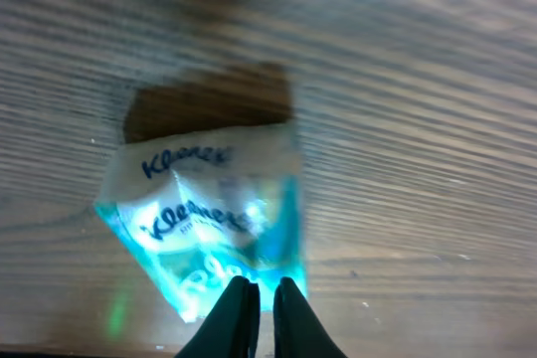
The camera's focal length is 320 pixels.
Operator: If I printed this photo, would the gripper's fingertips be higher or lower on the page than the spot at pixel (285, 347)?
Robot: Higher.
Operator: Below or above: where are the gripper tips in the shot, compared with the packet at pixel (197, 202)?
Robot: Below.
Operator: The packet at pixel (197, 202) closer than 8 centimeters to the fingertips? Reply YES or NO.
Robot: YES.
